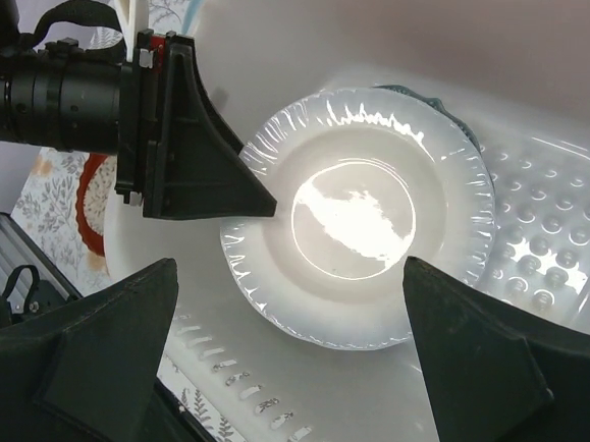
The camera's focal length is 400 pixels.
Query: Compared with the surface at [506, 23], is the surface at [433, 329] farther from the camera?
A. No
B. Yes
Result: A. No
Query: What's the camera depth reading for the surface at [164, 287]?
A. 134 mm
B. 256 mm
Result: A. 134 mm
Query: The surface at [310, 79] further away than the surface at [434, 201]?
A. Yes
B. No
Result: A. Yes
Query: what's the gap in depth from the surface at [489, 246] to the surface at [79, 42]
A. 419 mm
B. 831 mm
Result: A. 419 mm
